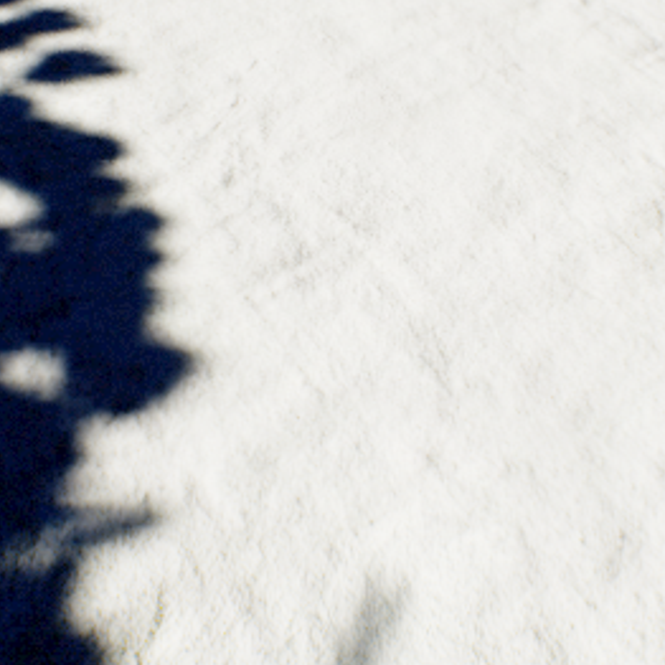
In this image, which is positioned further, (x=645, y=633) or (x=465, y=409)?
(x=465, y=409)

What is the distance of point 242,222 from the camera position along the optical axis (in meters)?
3.30

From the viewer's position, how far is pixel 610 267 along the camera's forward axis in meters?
3.29

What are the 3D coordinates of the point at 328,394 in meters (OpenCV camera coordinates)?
(-0.01, 0.18, 2.90)

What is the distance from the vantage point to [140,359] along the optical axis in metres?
2.94

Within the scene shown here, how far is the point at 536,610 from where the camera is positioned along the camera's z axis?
256cm

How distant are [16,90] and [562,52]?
2.75 meters

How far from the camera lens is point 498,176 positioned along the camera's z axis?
3.55 meters

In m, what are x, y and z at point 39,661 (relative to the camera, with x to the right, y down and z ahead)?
(-0.76, 0.82, 2.43)

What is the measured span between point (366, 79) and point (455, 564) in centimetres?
229

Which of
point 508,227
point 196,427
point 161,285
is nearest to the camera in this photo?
point 196,427

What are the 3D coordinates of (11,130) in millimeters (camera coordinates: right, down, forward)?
(-1386, -893, 3506)

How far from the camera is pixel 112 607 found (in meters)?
2.51

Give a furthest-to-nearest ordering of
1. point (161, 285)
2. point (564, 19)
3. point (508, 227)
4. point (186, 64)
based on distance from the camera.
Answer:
point (564, 19) > point (186, 64) > point (508, 227) > point (161, 285)

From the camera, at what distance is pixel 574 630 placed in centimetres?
254

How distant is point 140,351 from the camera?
2.95 metres

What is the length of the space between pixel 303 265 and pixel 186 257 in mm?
450

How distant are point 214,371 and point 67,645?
2.90 feet

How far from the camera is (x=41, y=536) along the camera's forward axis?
2605mm

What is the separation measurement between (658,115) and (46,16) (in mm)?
3141

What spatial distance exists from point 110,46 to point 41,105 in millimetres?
504

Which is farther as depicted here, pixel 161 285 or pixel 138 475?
pixel 161 285

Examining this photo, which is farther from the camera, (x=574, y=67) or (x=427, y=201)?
(x=574, y=67)
